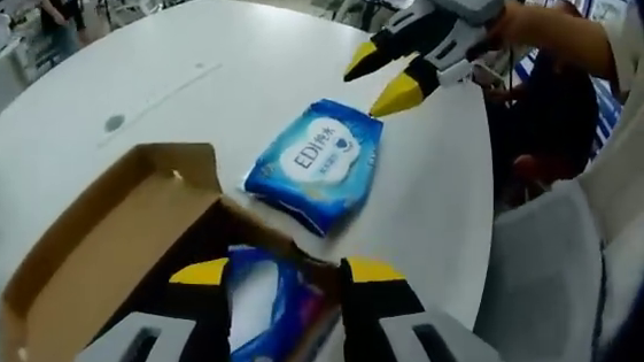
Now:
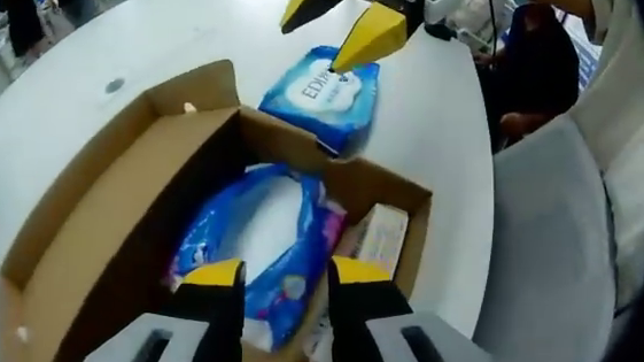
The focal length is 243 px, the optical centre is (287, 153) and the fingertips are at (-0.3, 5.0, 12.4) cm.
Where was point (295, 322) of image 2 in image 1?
out of view
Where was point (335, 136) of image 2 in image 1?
[322, 217]
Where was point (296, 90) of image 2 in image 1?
[289, 157]
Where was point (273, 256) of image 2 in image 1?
[246, 339]
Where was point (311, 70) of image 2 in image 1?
[308, 132]
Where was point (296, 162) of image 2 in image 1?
[275, 252]
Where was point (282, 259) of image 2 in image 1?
[253, 342]
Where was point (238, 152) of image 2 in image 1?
[221, 233]
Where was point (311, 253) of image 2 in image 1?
[280, 339]
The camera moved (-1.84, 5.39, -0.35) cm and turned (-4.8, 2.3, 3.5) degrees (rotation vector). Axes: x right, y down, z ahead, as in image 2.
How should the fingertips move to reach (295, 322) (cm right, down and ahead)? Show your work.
Match in image 1: out of view, so can't triangulate
Depth ≈ 13.5 cm
Right of the camera ≈ 0.5 cm
Down from the camera ≈ 11.4 cm
From the fingertips = (right, down, depth) - fingertips = (0.5, 11.4, 13.5) - (-0.3, 5.0, 12.4) = (0.8, 6.4, 1.1) cm
If I closed now, would that point be between the fingertips? no
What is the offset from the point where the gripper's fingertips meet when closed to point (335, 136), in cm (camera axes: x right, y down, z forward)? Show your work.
Match in image 1: (322, 217)
Lens distortion: small
With the camera's turn undone = (322, 217) rotated by (4.8, -2.3, -3.5) degrees = (315, 193)
Parallax in y = 193 - 136 = 57 px
Pixels from centre = 193 - 153 = 40 px
Depth = (focal length · move down - pixels from centre · move ahead) / parallax = (243 · 5.39 - 40 · (-0.35)) / 57 = (1309.77 - (-14)) / 57 = 1323.77 / 57 = 23.2 cm
Right of the camera = (x - centre x) · depth / focal length = (335 - 287) · 23.2 / 243 = 4.6 cm
Down from the camera = (y - centre y) · depth / focal length = (136 - 153) · 23.2 / 243 = -1.6 cm
From the fingertips = (right, down, depth) - fingertips = (4.6, -1.6, 23.2) - (-0.3, 5.0, 12.4) = (4.9, -6.6, 10.8) cm
If I closed now, would that point be between the fingertips? no
